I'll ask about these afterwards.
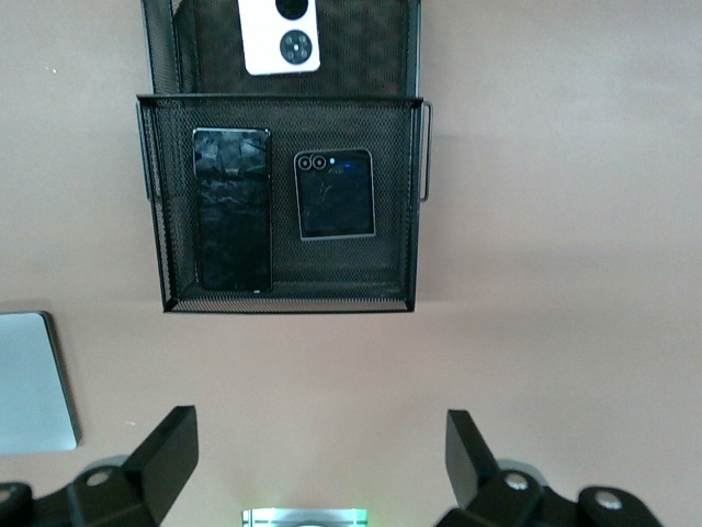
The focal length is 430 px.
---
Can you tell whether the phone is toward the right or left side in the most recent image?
left
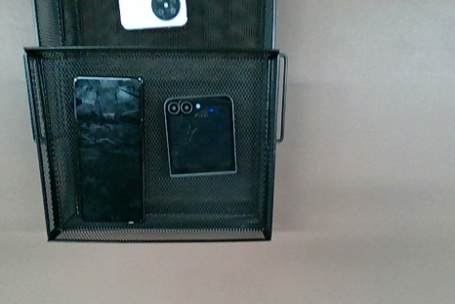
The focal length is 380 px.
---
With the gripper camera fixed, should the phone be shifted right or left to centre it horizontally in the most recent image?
right
